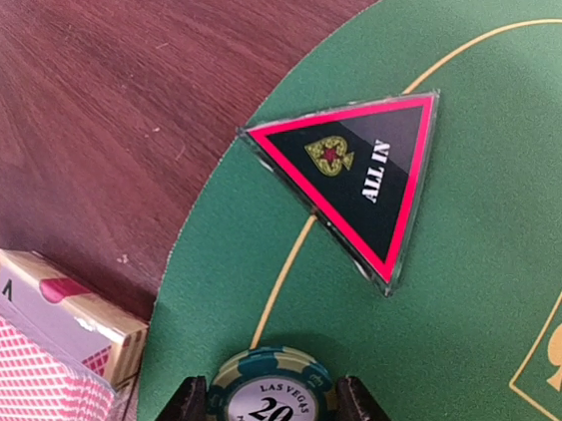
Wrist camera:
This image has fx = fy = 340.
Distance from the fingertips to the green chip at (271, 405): 0.003 meters.
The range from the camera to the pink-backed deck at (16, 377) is 0.075 meters.
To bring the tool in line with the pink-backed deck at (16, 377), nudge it left.
